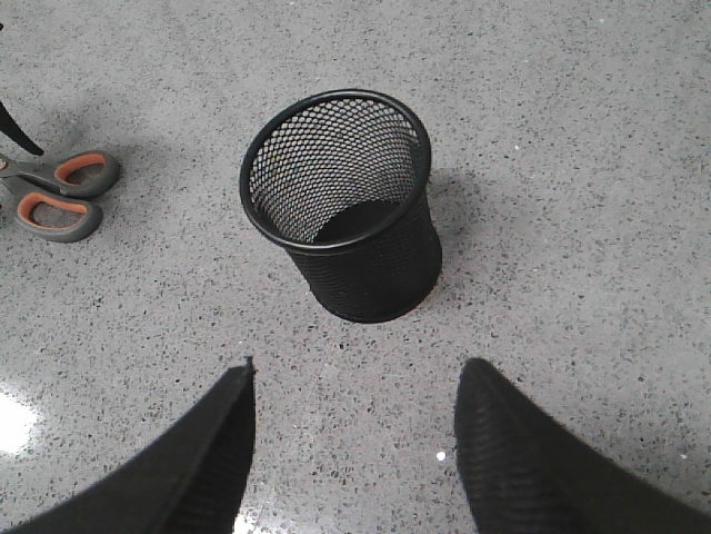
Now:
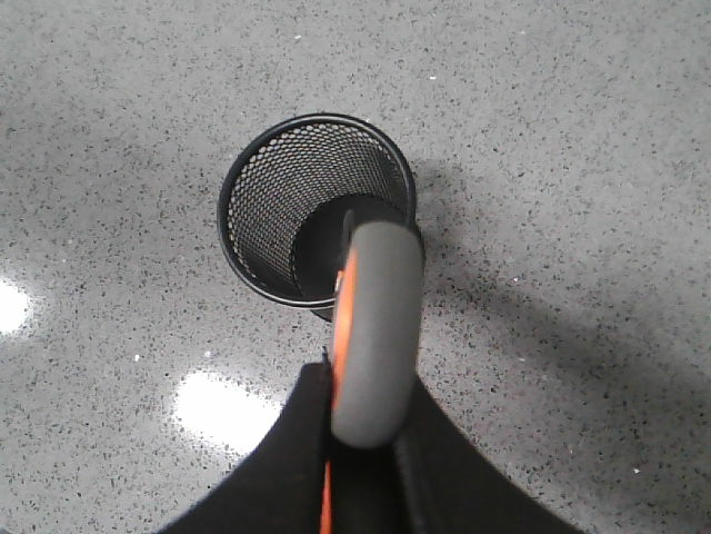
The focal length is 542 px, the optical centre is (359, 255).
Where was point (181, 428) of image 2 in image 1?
hidden
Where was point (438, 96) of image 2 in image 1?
[448, 116]
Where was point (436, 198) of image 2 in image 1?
[450, 201]
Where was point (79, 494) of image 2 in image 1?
hidden
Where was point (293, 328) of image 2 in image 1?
[309, 328]
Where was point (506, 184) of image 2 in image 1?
[518, 185]
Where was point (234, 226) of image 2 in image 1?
[255, 194]
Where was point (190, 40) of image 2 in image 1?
[220, 86]
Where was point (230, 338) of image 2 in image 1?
[244, 341]
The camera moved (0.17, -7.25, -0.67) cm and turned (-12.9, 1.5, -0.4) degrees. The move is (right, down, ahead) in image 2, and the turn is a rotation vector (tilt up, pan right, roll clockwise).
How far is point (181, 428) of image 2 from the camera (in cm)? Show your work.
In image 1: hidden, so can't triangulate
Depth ≈ 31.9 cm
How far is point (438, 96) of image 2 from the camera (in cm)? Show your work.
In image 1: (448, 116)
Lens distortion: small
Corrected for the turn = (448, 116) rotated by (12.9, -1.5, 0.4) degrees = (442, -23)
Parallax in y = -23 − 96 = -119 px
Pixels from centre = -23 − 255 = -278 px
Depth = (focal length × move down − pixels from centre × move ahead) / parallax = (542 × (-7.25) − (-278) × (-0.67)) / (-119) = (-3929.5 − 186.26) / (-119) = -4115.76 / (-119) = 34.6 cm
